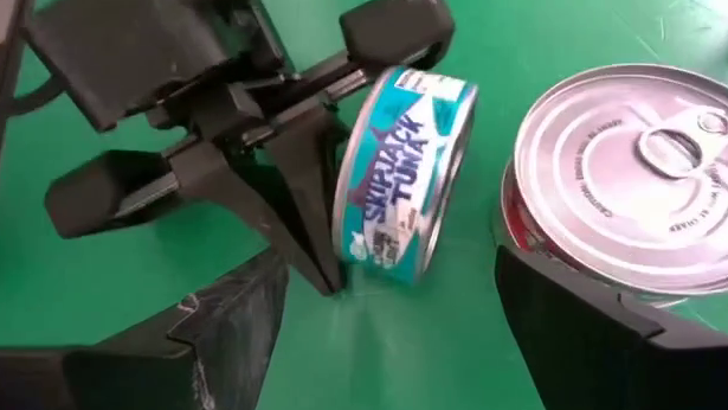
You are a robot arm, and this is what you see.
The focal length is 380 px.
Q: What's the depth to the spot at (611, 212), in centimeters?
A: Around 12.6 cm.
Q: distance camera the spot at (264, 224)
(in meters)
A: Around 0.165 m.
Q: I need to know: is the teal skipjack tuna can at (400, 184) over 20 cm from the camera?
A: No.
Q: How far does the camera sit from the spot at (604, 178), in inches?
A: Around 5.2 in.
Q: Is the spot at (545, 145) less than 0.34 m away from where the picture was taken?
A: Yes.
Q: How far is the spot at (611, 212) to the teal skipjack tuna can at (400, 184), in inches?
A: Around 2.8 in.
